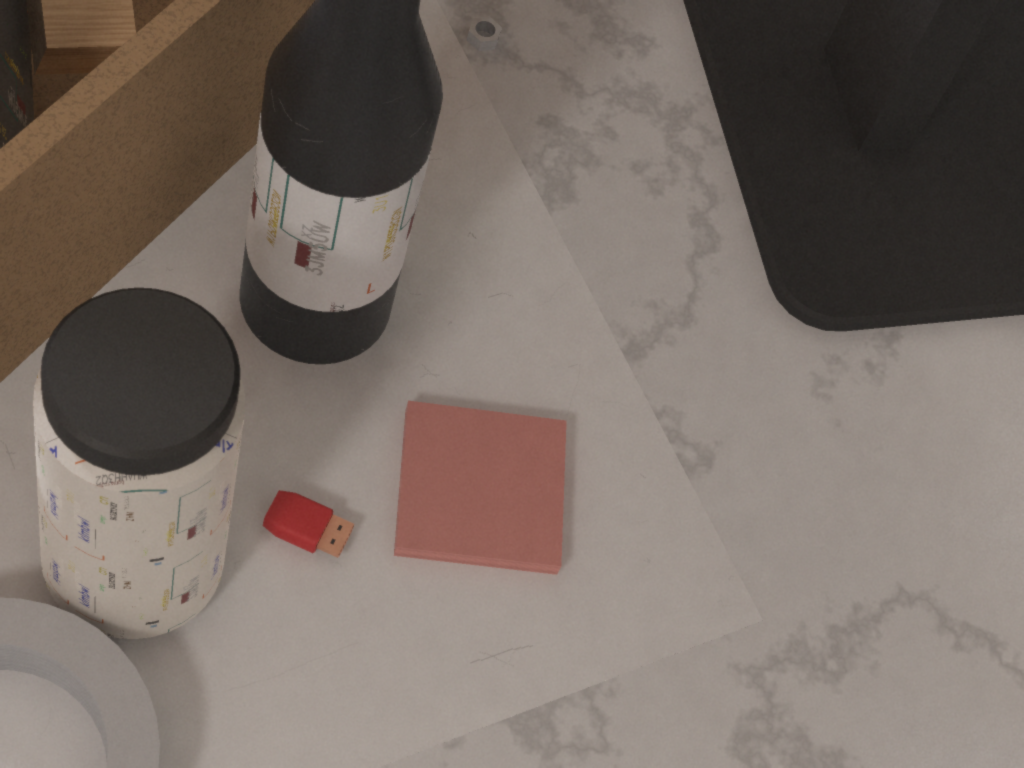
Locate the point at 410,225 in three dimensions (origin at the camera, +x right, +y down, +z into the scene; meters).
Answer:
(-0.037, -0.057, 0.740)

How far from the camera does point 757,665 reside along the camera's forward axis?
2.504 ft

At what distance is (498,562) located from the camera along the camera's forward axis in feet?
2.49

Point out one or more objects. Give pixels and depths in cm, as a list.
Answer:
- plug [307,524]: 74.7 cm

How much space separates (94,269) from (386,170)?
0.15 metres

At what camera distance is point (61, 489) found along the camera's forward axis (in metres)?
0.63

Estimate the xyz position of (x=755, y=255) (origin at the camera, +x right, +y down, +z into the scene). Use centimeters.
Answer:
(10.2, -5.4, 85.5)

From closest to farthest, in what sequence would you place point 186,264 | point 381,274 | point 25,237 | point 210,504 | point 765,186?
point 210,504 < point 25,237 < point 381,274 < point 186,264 < point 765,186

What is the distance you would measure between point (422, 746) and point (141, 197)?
230 mm

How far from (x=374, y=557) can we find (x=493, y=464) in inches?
2.30

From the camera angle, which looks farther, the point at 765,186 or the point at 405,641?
the point at 765,186

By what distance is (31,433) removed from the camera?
29.77 inches

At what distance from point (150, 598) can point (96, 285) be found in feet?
0.49

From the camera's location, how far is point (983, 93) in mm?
908

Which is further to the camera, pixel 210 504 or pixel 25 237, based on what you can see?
pixel 25 237

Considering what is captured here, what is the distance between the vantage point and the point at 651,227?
85.2 cm

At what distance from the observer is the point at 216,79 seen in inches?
29.89

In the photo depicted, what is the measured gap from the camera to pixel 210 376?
61.9 cm
